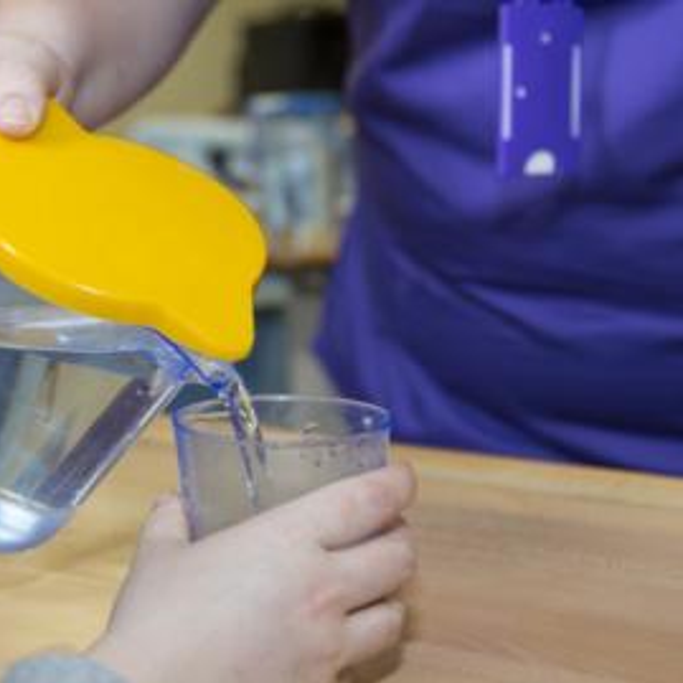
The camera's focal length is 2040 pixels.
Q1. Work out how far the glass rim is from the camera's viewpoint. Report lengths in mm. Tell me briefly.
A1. About 722 mm from the camera.

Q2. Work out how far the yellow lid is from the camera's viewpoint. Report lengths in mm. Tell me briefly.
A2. About 718 mm from the camera.

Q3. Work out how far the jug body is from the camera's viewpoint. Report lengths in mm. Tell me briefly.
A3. About 789 mm from the camera.

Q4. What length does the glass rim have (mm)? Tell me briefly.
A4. around 78 mm

